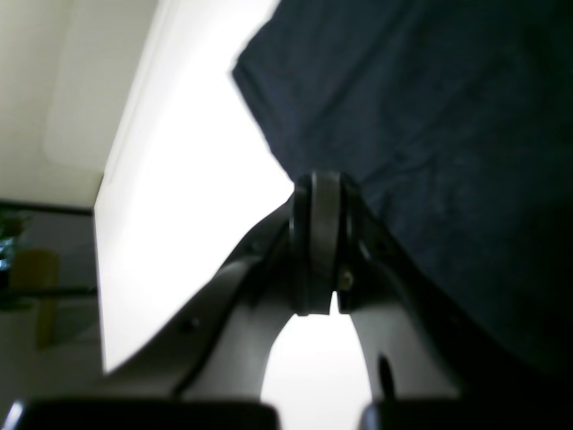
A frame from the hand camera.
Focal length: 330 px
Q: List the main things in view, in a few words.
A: Dark cloth, white surface, black gripper
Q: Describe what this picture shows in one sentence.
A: A black gripper is positioned over a dark, wrinkled piece of fabric lying on a bright white surface.
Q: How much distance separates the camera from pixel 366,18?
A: The depth at pixel 366,18 is 21.6 centimeters.
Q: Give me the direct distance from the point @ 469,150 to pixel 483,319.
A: The Euclidean distance from the point @ 469,150 to pixel 483,319 measures 8.5 centimeters.
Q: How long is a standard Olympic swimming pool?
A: 50 metres
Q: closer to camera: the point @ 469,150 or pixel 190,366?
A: Comparing the point @ 469,150 and pixel 190,366, the smaller distance from the camera belongs to pixel 190,366.
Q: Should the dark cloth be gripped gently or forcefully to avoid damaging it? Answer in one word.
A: Gently
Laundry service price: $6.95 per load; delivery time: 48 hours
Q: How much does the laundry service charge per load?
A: $6.95 per load
